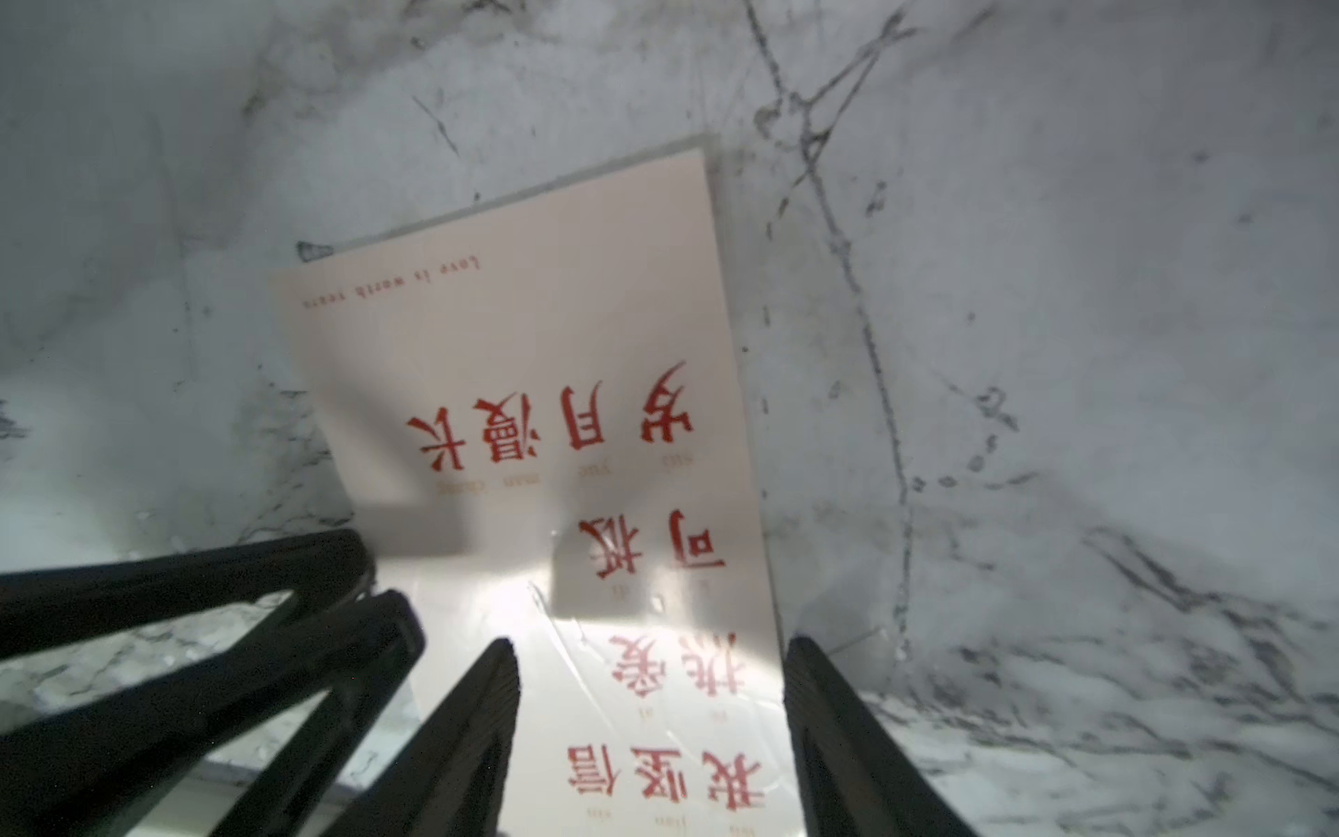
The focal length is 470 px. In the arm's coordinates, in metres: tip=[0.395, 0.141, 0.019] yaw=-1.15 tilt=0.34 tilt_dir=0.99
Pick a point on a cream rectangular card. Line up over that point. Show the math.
Cream rectangular card: at (522, 340)
Where the gripper would land: (662, 643)
Error right in the image ≈ -0.030 m
Error up in the image ≈ 0.063 m
Image right, in the arm's axes = (cos(yaw), sin(yaw)) = (cos(-1.15), sin(-1.15)) = (0.408, -0.913)
Image up, in the arm's axes = (-sin(yaw), cos(yaw)) = (0.913, 0.408)
Move = error right × image right + error up × image up = -0.030 × (0.408, -0.913) + 0.063 × (0.913, 0.408) = (0.045, 0.053) m
Goal = tip + move = (0.395, 0.141) + (0.045, 0.053) = (0.440, 0.194) m
Distance to move = √(0.045² + 0.053²) = 0.070 m
Lined up before moving (within 0.02 m)? 0.070 ≥ 0.02, so no
